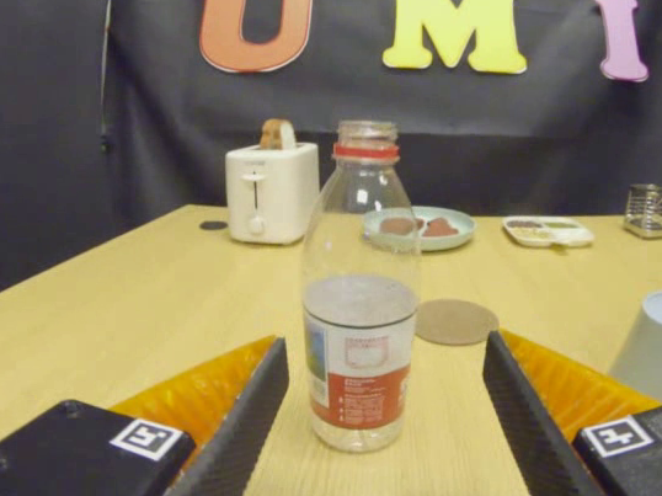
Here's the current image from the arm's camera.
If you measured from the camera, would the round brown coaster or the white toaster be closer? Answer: round brown coaster
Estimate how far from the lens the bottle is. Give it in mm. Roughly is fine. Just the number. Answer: 187
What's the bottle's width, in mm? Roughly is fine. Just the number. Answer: 57
